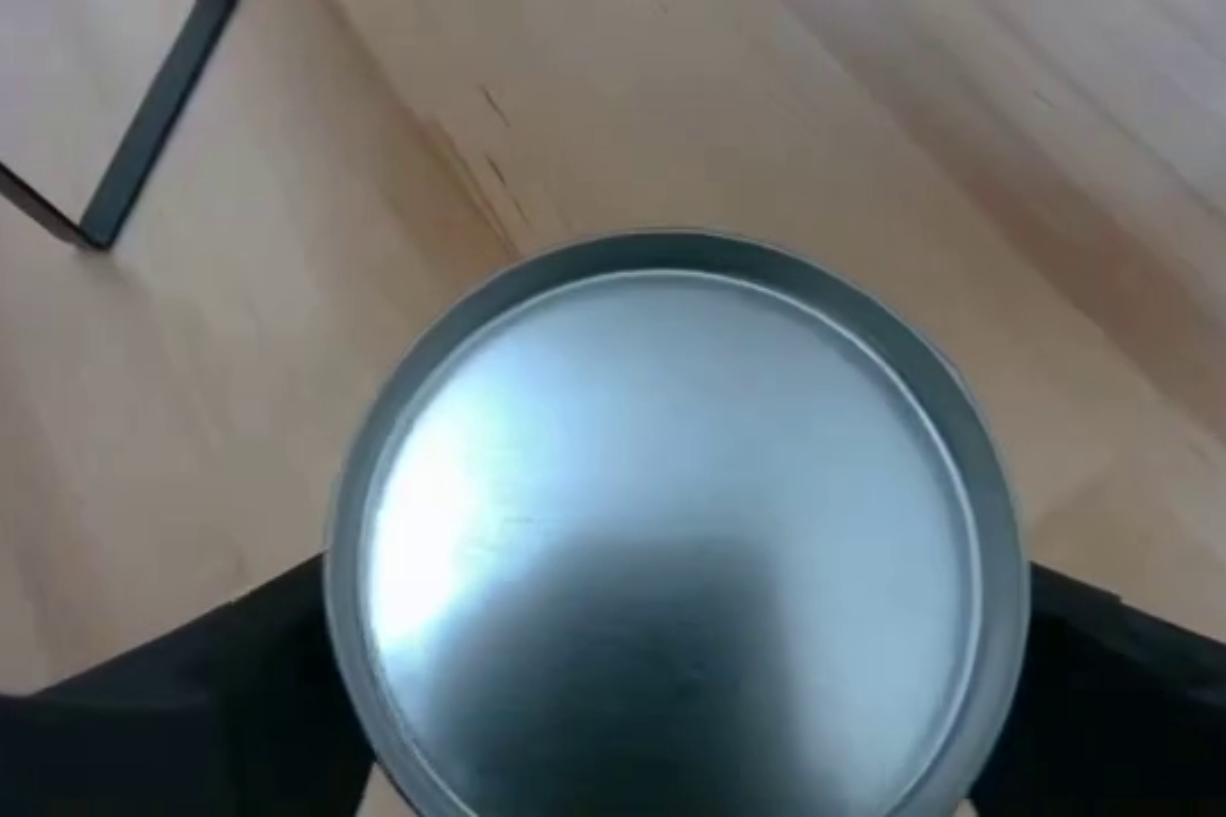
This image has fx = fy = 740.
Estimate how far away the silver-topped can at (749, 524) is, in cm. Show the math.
True span ~ 6.9 cm
Endpoints: (334, 524), (1015, 524)
Span in the image = 1015 - 334 = 681 px
Depth = focal length * true span / span in the image = 740 * 6.9 / 681 = 7.5 cm
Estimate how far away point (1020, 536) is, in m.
0.07
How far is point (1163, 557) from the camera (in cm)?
16.2
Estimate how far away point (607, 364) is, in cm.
8.0
